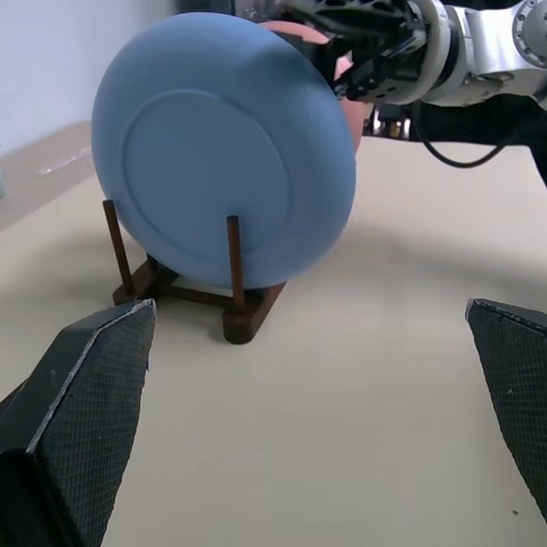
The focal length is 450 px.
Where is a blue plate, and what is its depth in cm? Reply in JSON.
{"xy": [226, 149], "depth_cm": 24.6}
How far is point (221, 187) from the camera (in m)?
0.261
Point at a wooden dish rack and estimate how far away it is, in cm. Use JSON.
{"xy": [237, 299], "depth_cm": 30.1}
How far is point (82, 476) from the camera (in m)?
0.066
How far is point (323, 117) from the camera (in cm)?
23.9
